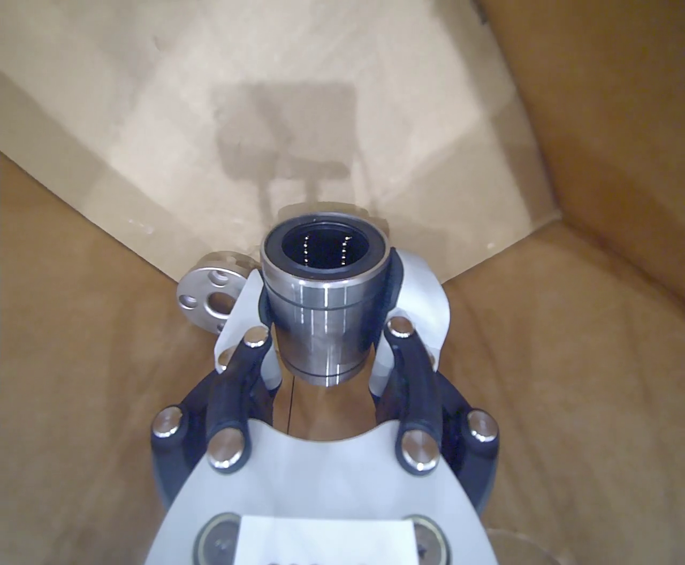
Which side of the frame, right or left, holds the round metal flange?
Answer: Left
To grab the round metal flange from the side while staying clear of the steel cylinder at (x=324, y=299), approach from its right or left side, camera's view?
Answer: Left
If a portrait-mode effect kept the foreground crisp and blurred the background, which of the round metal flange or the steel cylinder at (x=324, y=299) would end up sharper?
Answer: The steel cylinder
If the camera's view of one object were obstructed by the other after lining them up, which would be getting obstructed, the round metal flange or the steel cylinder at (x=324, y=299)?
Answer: The round metal flange
